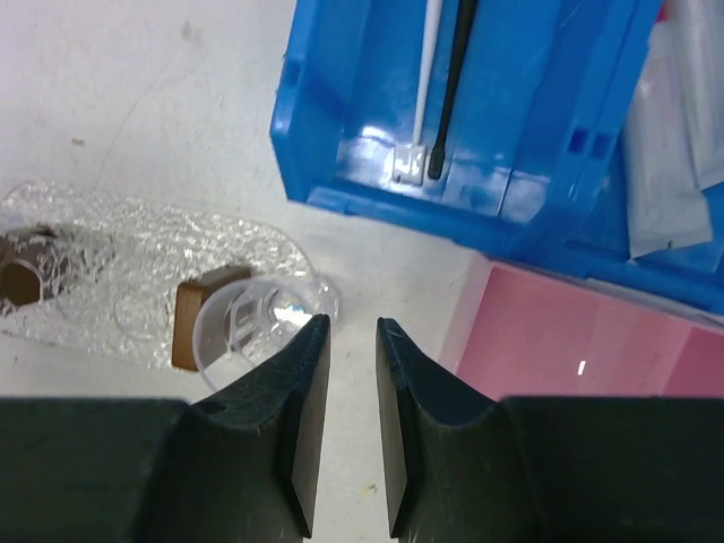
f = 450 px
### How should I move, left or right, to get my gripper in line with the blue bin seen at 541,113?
Right

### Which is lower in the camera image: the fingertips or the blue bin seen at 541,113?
The fingertips

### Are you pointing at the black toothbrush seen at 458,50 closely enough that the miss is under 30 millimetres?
No

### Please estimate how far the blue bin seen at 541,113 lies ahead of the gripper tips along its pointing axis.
162 millimetres

